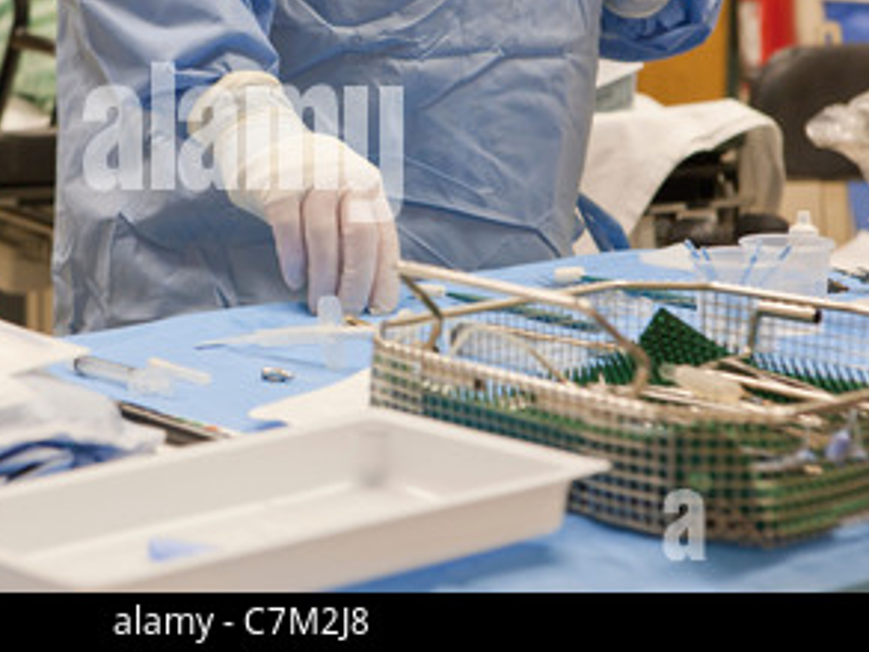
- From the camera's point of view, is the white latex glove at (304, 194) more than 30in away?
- Yes.
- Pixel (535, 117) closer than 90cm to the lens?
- No.
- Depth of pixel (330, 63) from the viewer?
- Roughly 199cm from the viewpoint.
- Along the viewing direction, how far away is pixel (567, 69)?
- It's roughly 208cm from the lens.
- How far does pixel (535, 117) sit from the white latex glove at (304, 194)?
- Around 37cm.
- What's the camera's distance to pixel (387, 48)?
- It's roughly 198cm from the lens.
